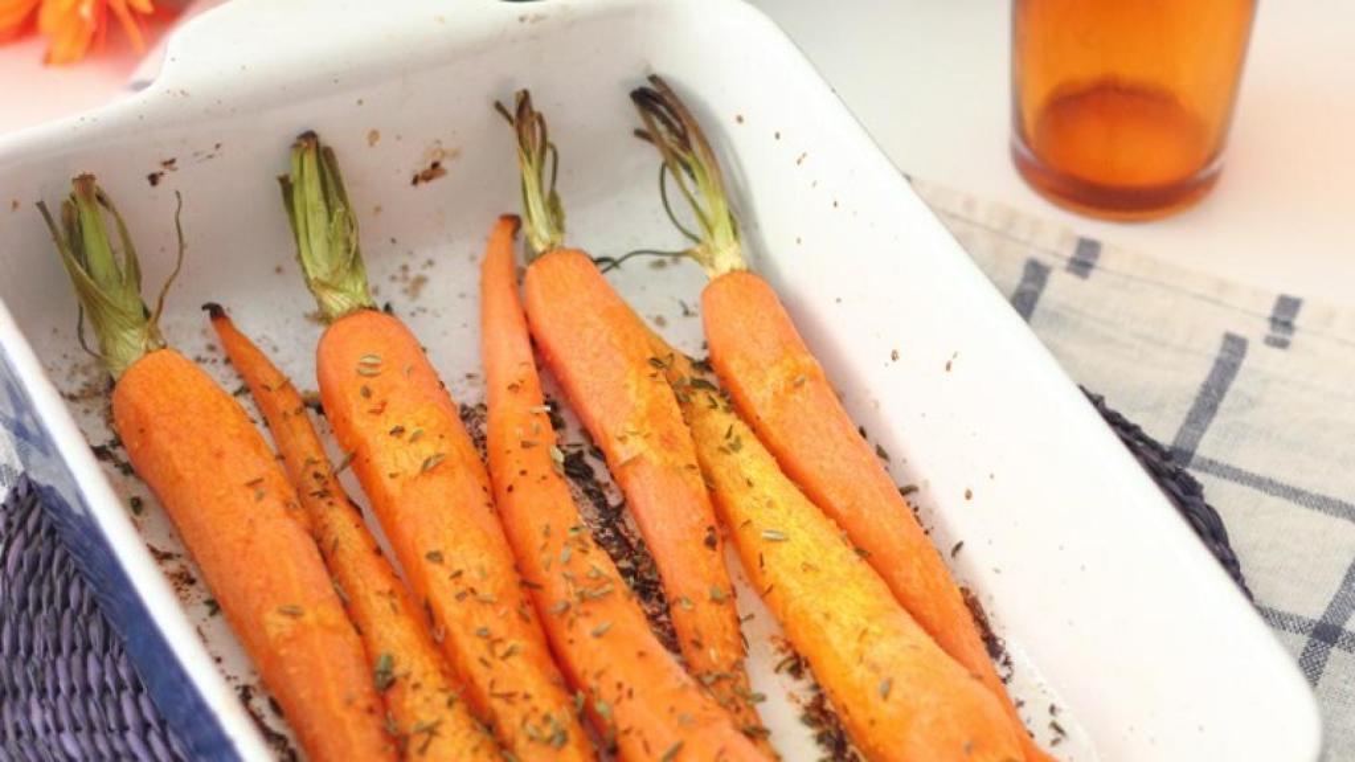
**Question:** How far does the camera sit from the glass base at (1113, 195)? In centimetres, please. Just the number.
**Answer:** 81.2

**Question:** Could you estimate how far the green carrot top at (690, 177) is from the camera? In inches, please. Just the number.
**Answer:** 30.2

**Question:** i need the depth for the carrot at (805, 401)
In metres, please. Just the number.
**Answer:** 0.699

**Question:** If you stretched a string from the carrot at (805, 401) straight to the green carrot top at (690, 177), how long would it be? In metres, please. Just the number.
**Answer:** 0.092

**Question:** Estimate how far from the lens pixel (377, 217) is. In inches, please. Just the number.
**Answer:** 29.8

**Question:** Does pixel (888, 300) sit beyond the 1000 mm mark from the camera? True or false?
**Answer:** False.

